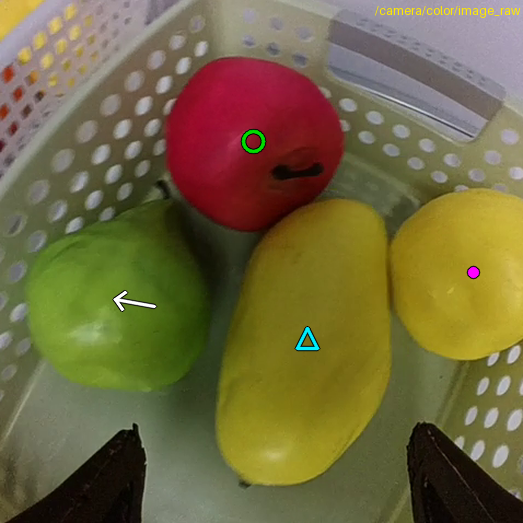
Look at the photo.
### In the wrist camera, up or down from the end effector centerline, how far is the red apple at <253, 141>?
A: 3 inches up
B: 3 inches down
A

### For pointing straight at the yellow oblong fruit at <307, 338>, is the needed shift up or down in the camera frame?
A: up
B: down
A

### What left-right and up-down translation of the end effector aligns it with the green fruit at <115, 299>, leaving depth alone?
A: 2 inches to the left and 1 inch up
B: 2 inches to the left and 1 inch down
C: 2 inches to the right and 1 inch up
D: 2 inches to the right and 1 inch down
A

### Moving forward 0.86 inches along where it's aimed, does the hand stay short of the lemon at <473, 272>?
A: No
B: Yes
B

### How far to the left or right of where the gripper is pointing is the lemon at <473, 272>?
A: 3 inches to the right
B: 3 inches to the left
A

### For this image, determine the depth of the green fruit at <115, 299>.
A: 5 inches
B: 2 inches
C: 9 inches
A

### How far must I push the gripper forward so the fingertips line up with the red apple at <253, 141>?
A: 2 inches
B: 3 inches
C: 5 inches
B

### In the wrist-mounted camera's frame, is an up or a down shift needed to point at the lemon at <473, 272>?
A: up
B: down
A

